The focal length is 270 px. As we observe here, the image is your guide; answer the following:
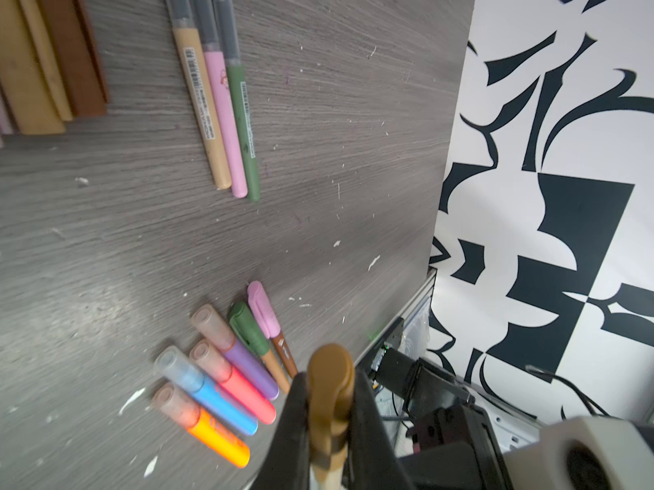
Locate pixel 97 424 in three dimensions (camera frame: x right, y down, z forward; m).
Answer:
(-0.133, 0.097, 0.163)

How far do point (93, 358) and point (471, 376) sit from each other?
2.736 ft

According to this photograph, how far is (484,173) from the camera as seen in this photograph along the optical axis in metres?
0.59

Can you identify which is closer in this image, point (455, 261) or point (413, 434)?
point (413, 434)

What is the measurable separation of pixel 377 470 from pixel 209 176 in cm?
16.7

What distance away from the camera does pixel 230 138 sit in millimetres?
167

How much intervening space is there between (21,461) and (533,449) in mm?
255

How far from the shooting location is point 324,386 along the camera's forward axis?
0.07 m

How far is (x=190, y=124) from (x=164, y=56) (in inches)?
1.26

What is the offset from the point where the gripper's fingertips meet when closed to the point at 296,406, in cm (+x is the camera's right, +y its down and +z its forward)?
(-0.8, -0.6, -1.9)

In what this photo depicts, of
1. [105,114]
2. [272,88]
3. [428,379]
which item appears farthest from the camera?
[428,379]

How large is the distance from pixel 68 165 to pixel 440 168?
55.3cm

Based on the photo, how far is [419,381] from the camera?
1.408ft

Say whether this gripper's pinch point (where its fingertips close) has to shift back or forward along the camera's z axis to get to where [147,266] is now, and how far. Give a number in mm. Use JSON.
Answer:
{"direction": "forward", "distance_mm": 64}

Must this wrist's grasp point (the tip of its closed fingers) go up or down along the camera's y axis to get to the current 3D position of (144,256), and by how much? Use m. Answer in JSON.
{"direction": "up", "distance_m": 0.041}

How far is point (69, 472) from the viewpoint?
15.8 centimetres

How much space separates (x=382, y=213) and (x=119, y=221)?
311mm

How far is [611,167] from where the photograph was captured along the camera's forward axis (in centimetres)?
46.8

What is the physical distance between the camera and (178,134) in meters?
0.15

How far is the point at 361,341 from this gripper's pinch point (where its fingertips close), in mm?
366

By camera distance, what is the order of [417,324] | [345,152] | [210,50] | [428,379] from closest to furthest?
[210,50] → [345,152] → [428,379] → [417,324]

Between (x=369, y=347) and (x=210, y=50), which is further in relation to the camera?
(x=369, y=347)

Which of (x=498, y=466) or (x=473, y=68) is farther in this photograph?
(x=473, y=68)

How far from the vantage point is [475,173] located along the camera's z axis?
0.60 meters

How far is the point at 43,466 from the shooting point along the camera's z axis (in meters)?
0.15

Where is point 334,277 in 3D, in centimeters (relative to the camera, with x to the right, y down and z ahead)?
(1.0, 3.5, 32.8)

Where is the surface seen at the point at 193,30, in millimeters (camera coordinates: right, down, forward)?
(-68, -102, 136)
